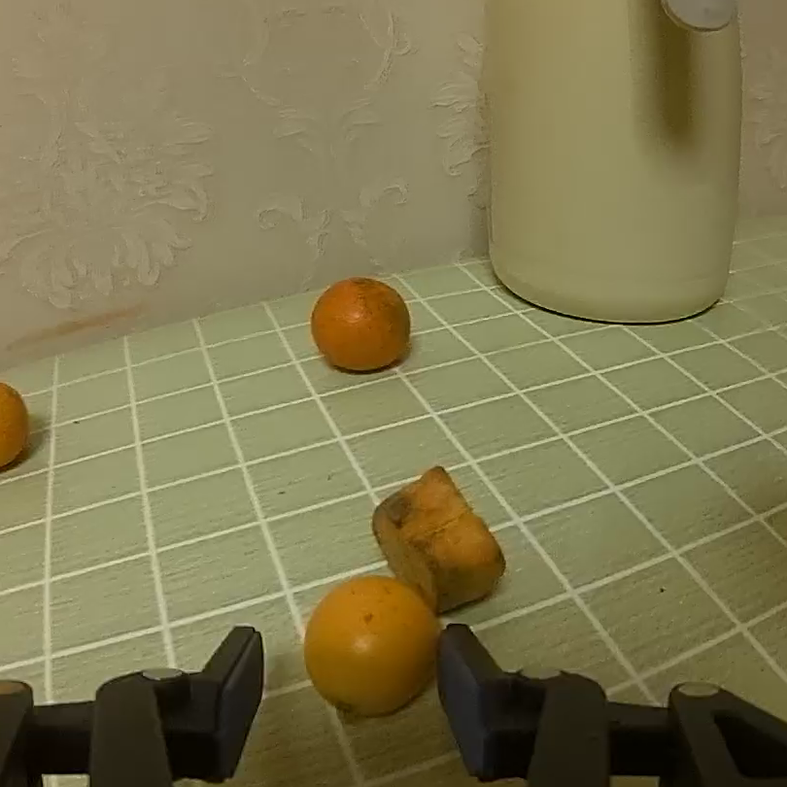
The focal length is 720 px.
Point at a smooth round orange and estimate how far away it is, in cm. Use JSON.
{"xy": [370, 639], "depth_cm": 16.2}
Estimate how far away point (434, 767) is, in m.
0.160
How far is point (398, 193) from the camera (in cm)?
39.7
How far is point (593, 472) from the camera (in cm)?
24.2
